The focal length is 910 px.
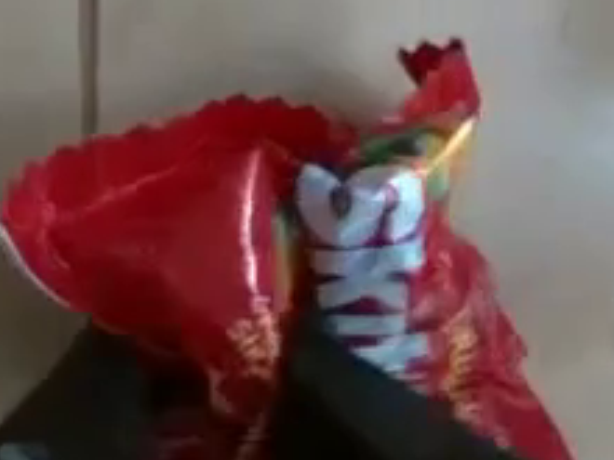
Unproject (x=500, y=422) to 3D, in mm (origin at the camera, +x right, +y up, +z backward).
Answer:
(21, -22, -109)

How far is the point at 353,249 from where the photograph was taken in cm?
9.3

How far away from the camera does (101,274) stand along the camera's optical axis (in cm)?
8.4

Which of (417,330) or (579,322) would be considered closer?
(417,330)

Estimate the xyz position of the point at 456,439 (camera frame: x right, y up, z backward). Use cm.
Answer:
(1.2, -1.7, -7.7)

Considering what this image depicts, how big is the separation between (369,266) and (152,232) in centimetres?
2.3

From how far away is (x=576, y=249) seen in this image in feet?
0.437

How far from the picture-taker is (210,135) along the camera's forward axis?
3.60 inches

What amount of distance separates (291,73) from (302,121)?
0.015 meters

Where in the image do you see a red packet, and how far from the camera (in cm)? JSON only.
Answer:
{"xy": [199, 252], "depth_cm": 8.4}

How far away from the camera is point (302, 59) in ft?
0.363

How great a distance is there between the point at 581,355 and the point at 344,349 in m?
0.054

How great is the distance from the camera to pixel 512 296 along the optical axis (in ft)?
0.425

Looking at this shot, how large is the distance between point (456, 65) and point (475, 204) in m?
0.025

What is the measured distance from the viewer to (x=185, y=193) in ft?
0.283

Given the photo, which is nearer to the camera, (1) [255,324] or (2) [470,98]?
(1) [255,324]

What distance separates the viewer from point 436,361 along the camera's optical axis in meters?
0.101

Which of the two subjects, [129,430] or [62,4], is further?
[62,4]
